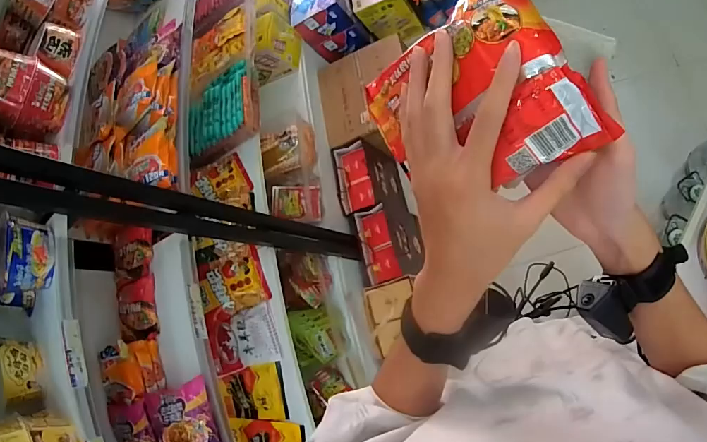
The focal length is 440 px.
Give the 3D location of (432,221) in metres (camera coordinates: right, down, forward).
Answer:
(0.056, 0.000, 0.304)

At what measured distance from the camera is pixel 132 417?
77.9 cm

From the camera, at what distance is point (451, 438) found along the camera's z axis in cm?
28.3

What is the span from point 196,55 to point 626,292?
4.756 feet

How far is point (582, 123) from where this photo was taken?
248 millimetres

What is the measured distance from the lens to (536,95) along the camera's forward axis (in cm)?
25.1

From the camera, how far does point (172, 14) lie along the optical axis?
108.5 centimetres

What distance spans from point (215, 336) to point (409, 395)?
32.76 inches

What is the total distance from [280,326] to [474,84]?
36.31 inches

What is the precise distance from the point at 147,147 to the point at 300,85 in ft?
2.552

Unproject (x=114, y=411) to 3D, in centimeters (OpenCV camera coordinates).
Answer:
(-57.7, 39.2, 80.9)

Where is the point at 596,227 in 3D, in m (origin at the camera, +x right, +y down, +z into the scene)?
(0.181, 0.003, 0.290)

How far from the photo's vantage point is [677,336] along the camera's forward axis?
0.295 metres

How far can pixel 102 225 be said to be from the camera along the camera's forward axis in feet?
3.052

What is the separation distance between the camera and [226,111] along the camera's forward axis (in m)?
1.172

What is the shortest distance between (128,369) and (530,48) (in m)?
0.917

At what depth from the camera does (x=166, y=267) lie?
88.8 cm
